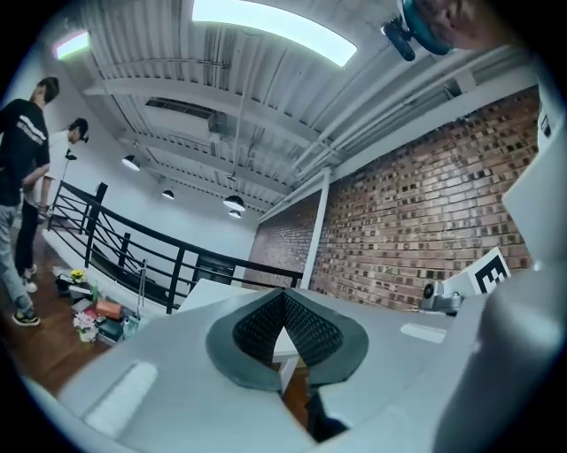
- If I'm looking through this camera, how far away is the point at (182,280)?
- 123.1 cm, roughly.
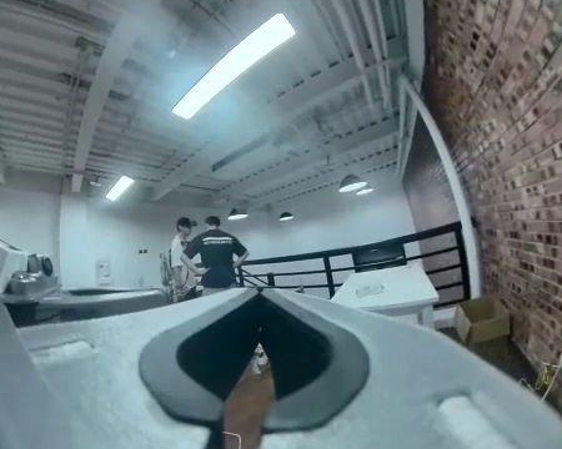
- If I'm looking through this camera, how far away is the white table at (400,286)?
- 110.8 cm, roughly.
